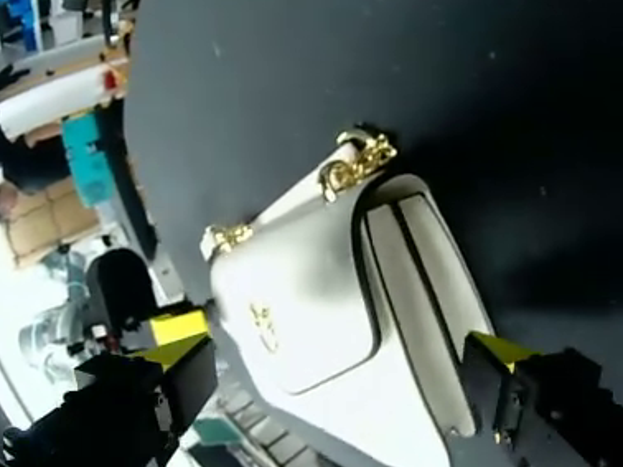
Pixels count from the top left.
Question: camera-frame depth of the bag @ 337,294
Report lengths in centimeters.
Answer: 12 cm.

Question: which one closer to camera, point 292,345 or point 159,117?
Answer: Point 292,345.

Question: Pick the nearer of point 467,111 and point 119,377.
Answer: Point 119,377.

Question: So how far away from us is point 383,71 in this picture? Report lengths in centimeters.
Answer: 13 cm.

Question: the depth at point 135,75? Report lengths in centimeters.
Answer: 45 cm.

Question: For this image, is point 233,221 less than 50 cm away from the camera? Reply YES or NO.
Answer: YES.

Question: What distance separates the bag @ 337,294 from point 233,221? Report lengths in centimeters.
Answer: 23 cm.

